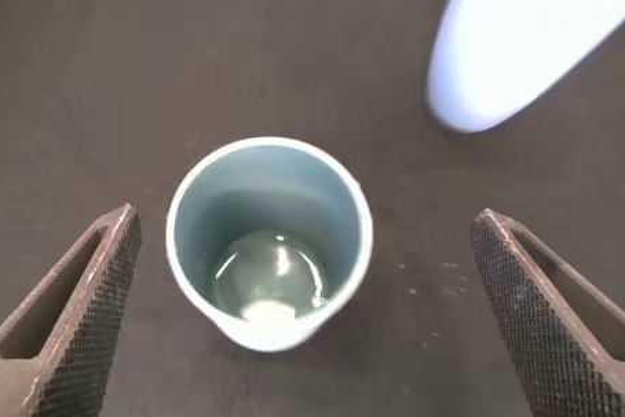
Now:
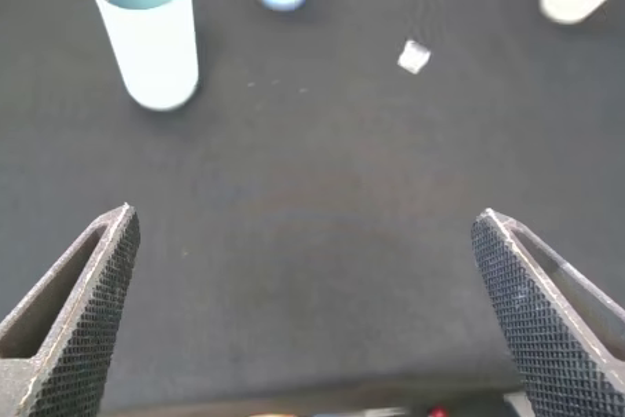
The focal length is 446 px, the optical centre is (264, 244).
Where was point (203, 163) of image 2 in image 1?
out of view
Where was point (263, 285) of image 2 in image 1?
out of view
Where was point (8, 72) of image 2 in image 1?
[25, 241]
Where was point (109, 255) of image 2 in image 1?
on the gripper
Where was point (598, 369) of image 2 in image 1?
on the gripper
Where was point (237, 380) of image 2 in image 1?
out of view
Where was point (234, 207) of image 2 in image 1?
out of view
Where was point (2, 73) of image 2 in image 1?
[14, 243]
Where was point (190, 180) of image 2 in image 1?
out of view
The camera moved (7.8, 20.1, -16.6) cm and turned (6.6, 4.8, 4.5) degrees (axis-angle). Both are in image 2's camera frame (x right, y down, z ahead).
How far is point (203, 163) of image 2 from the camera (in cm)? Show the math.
Same point in image 1: out of view, so can't triangulate
Depth ≈ 37.2 cm
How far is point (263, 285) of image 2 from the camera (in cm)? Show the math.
Same point in image 1: out of view, so can't triangulate
Depth ≈ 32.4 cm
